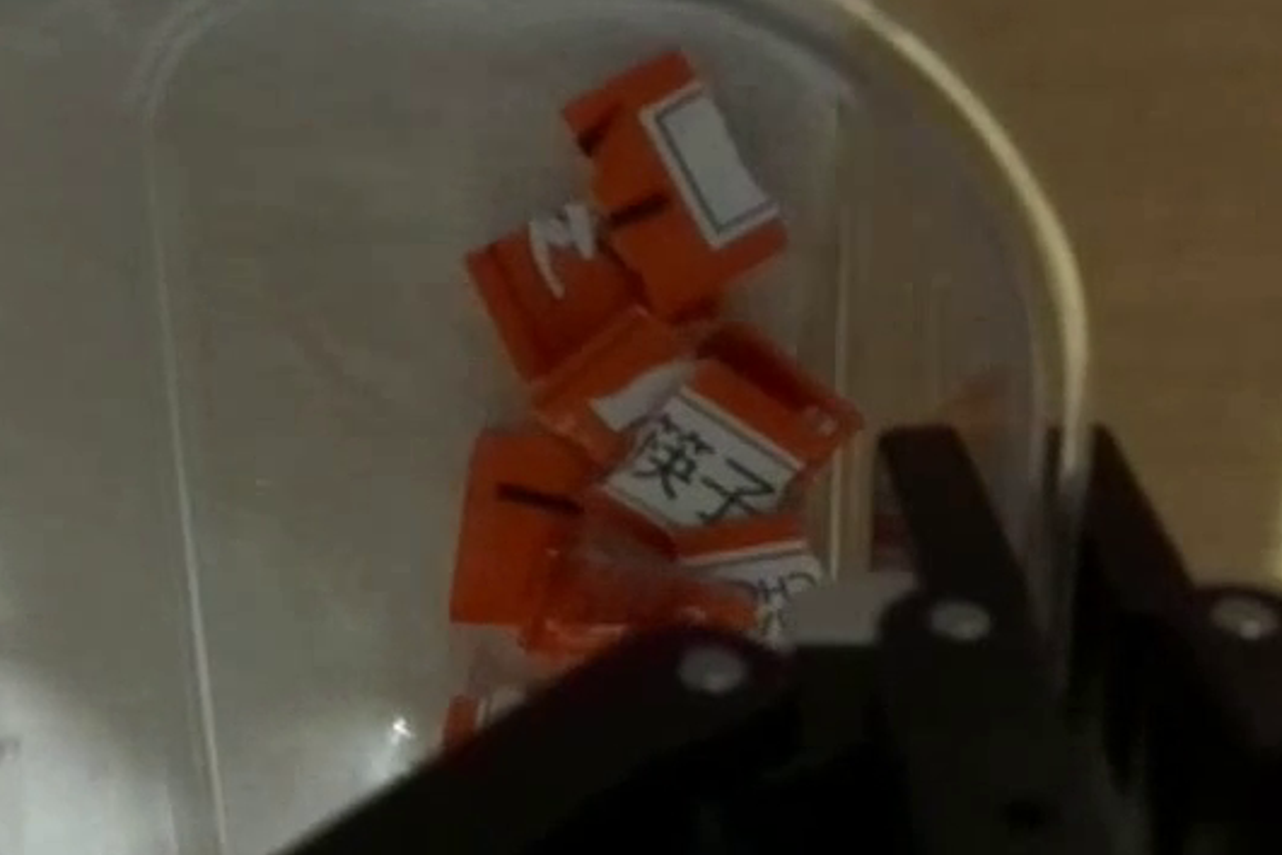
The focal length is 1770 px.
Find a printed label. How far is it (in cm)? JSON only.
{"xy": [730, 206], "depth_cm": 22.3}
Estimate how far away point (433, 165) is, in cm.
23.3
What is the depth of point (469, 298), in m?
0.24
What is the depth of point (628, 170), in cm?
22.1
